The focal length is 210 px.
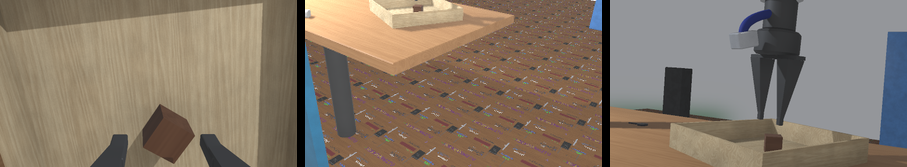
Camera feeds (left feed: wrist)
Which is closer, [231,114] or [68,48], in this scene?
[68,48]

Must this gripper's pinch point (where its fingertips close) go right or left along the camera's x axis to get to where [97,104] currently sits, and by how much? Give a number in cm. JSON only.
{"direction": "left", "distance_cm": 5.2}

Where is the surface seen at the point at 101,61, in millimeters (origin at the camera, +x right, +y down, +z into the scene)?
(-37, -18, 163)

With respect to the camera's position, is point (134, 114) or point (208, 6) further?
point (134, 114)

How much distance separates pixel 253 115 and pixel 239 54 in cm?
5.6

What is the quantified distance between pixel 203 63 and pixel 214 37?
21 millimetres

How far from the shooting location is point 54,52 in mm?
159

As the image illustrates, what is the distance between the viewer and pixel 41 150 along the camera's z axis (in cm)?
18.1

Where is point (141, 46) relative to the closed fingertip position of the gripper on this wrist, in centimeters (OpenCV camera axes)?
(-1.4, -6.2, 3.6)

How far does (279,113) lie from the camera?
181 millimetres

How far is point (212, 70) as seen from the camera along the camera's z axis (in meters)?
0.168

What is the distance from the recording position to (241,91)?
0.174 meters

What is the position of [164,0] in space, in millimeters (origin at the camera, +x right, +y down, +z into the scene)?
(12, -61, 153)

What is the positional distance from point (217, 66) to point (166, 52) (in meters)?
0.043

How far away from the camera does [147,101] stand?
17.3 cm

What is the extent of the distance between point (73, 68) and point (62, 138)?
0.063 metres

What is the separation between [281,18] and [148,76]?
11.2cm

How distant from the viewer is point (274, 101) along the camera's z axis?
17.8 centimetres

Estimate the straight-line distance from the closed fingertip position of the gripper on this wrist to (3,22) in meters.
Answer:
0.141

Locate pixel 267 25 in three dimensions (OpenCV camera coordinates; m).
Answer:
(0.092, -0.045, 0.161)

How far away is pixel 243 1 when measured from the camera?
0.155 m

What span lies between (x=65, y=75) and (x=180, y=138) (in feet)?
0.333

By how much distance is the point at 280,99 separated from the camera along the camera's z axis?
6.98 inches

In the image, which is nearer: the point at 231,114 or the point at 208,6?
the point at 208,6
